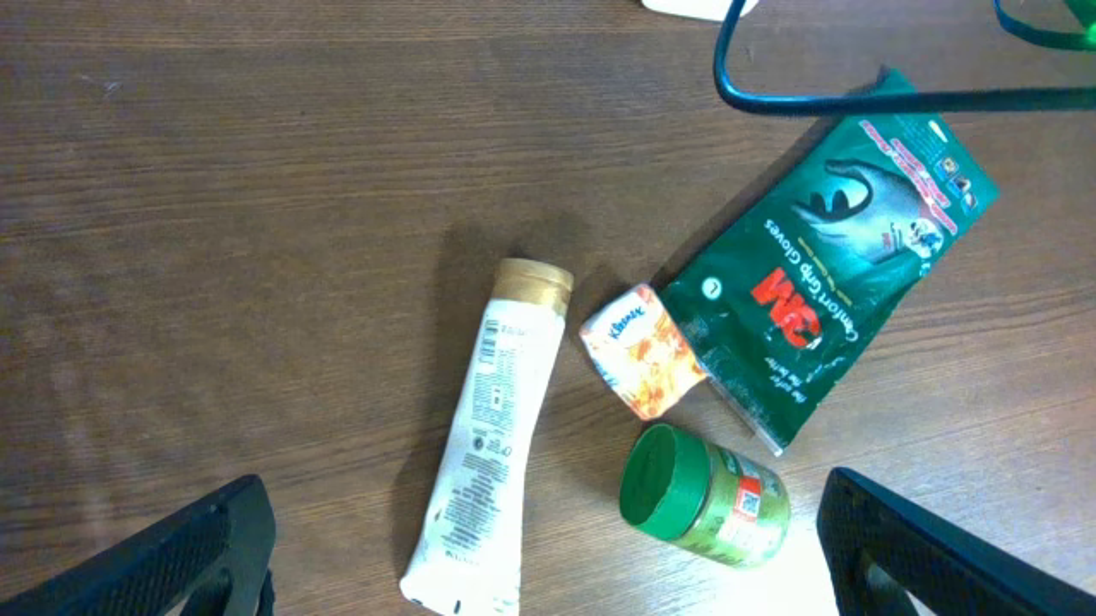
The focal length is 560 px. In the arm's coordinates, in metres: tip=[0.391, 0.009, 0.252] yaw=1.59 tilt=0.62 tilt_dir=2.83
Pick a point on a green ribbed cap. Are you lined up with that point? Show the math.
Green ribbed cap: pixel (668, 471)
Going straight down, the gripper lands at: (453, 413)
Error right in the picture ≈ 0.120 m
Error up in the picture ≈ -0.030 m
Picture right, in the arm's axes = (cos(yaw), sin(yaw)) = (cos(1.59), sin(1.59)) = (-0.019, 1.000)
Picture up, in the arm's axes = (-sin(yaw), cos(yaw)) = (-1.000, -0.019)
Move = error right × picture right + error up × picture up = 0.120 × (-0.019, 1.000) + (-0.030) × (-1.000, -0.019) = (0.028, 0.121) m
Target = tip + move = (0.391, 0.009) + (0.028, 0.121) = (0.419, 0.130) m
Length of the move = √(0.028² + 0.121²) = 0.124 m
Lined up (within 0.02 m)? 0.124 ≥ 0.02, so no
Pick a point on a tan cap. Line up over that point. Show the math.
Tan cap: pixel (531, 281)
Going straight down, the gripper lands at: (453, 413)
Error right in the picture ≈ 0.040 m
Error up in the picture ≈ 0.077 m
Picture right, in the arm's axes = (cos(yaw), sin(yaw)) = (cos(1.59), sin(1.59)) = (-0.019, 1.000)
Picture up, in the arm's axes = (-sin(yaw), cos(yaw)) = (-1.000, -0.019)
Move = error right × picture right + error up × picture up = 0.040 × (-0.019, 1.000) + 0.077 × (-1.000, -0.019) = (-0.078, 0.039) m
Target = tip + move = (0.391, 0.009) + (-0.078, 0.039) = (0.313, 0.048) m
Length of the move = √((-0.078)² + 0.039²) = 0.087 m
Already lined up (within 0.02 m)? 0.087 ≥ 0.02, so no
